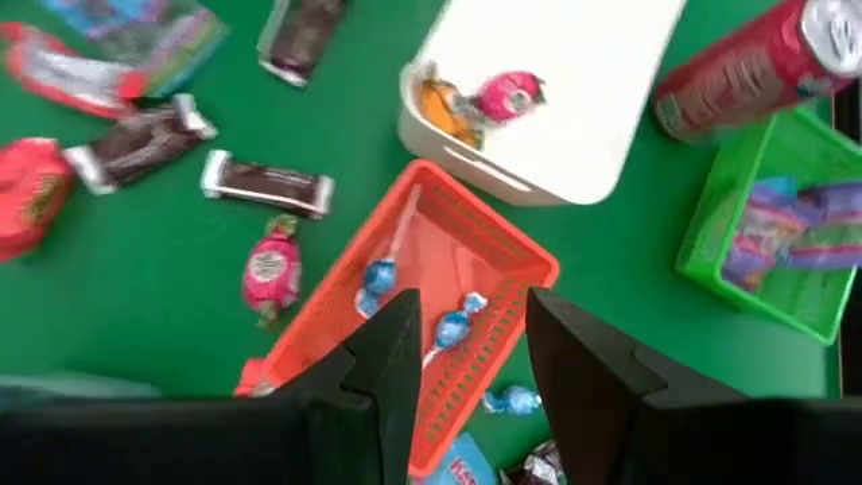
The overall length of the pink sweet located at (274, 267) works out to 72 mm.
